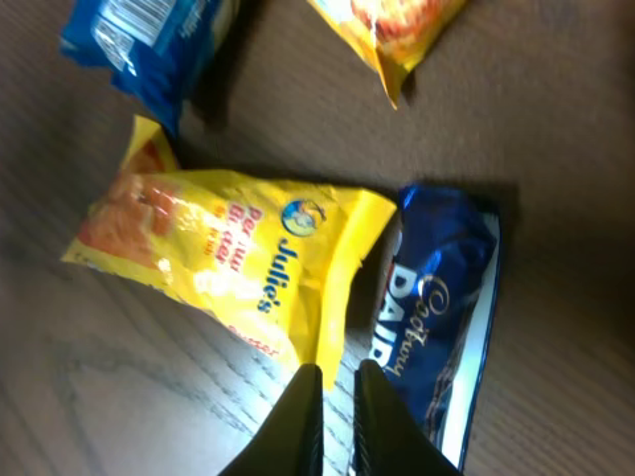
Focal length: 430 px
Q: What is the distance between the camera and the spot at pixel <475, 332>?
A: 13.2 centimetres
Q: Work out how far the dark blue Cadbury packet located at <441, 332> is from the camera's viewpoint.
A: 12.1 centimetres
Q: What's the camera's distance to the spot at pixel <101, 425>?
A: 19.0 centimetres
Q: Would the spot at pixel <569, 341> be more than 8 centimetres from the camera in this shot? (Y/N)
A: Y
